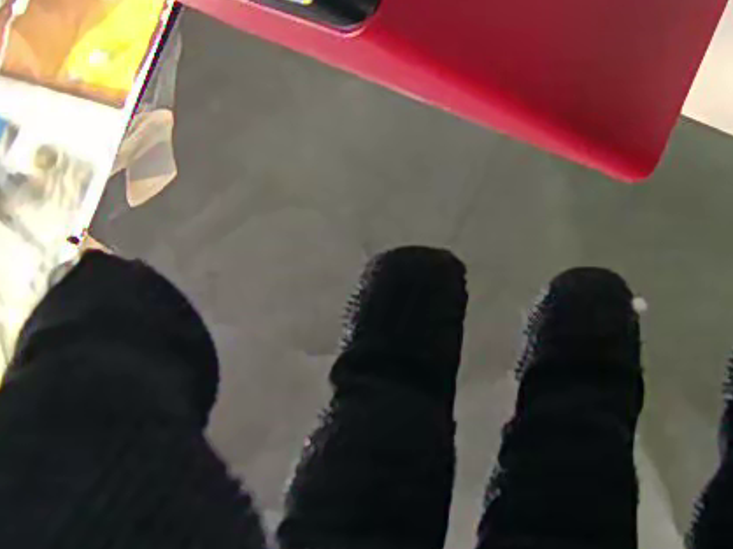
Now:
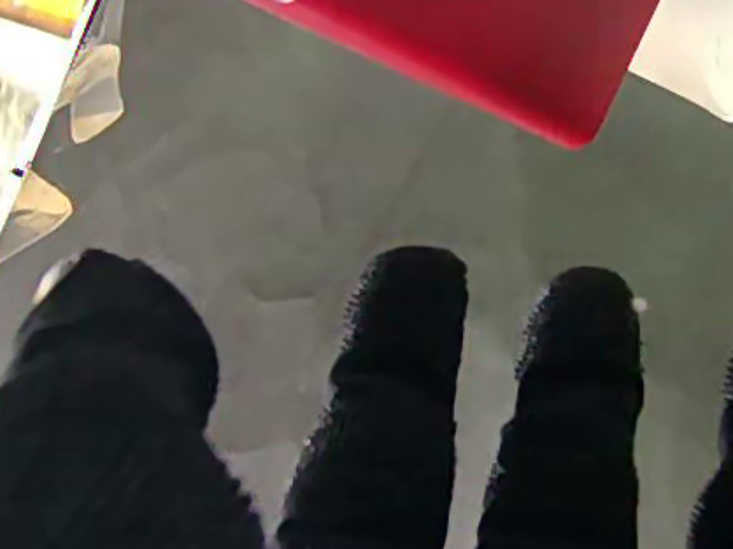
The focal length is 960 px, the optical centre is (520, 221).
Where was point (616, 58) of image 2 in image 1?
[673, 89]
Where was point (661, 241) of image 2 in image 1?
[713, 280]
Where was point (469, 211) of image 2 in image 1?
[516, 256]
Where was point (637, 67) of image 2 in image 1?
[691, 102]
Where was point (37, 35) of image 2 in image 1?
[92, 107]
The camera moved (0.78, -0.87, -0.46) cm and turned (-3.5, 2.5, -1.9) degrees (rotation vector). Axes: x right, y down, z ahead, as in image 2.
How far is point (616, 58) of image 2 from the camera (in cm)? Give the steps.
In image 1: (673, 89)
Lens distortion: small
With the camera's turn undone = (673, 89) rotated by (3.5, -2.5, 1.9) degrees = (637, 34)
Parallax in y = 34 − 58 = -24 px
Pixels from centre = 34 − 221 = -187 px
Depth = (focal length × move down − pixels from centre × move ahead) / parallax = (960 × (-0.87) − (-187) × (-0.46)) / (-24) = (-835.2 − 86.02) / (-24) = -921.22 / (-24) = 38.4 cm
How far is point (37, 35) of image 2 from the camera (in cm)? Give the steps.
In image 1: (92, 107)
Lens distortion: small
With the camera's turn undone = (92, 107) rotated by (3.5, -2.5, 1.9) degrees = (41, 29)
Parallax in y = 29 − 35 = -6 px, too small to triangulate
Depth ≈ 150.8 cm
